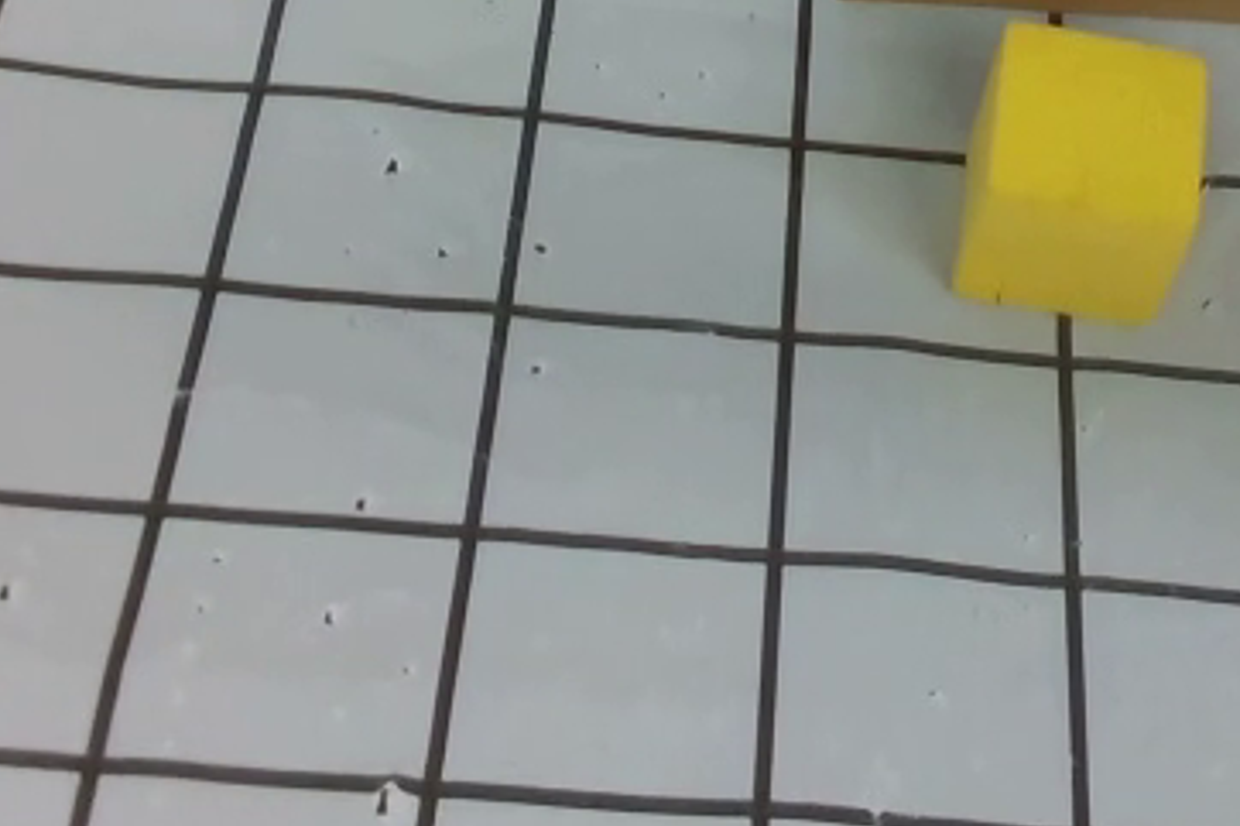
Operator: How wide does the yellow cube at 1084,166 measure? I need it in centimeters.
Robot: That'd be about 3.8cm.
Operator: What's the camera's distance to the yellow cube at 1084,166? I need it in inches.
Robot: Maybe 13.5in.
